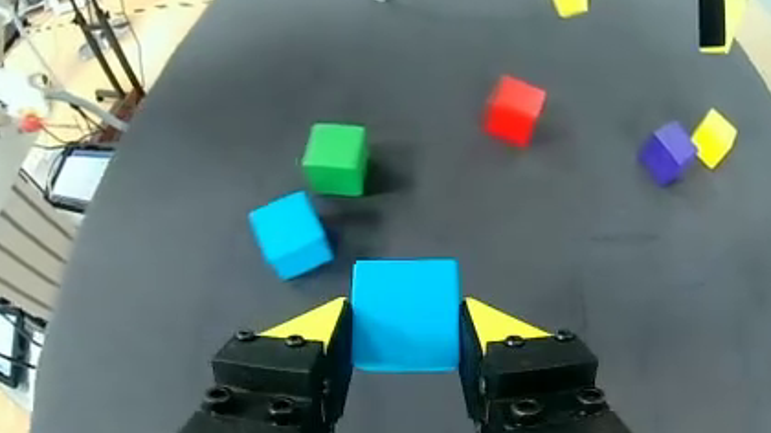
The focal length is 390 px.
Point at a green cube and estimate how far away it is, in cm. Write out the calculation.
Location: (336, 149)
Edges: (334, 125), (334, 193)
Size in pixels = 193 − 125 = 68 px
Real size ≈ 3.9 cm
Depth = focal length × real size / size in pixels = 390 × 3.9 / 68 = 22.4 cm
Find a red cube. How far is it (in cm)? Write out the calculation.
Location: (514, 103)
Edges: (501, 137), (524, 83)
Size in pixels = √((524 − 501)² + (137 − 83)²) = 59 px
Real size ≈ 3.9 cm
Depth = focal length × real size / size in pixels = 390 × 3.9 / 59 = 25.8 cm
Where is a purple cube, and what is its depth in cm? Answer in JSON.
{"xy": [670, 149], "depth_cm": 22.7}
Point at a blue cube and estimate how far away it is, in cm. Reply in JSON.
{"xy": [404, 299], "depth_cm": 10.2}
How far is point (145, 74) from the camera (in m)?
1.420
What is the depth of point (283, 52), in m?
0.305
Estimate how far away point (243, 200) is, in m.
0.221
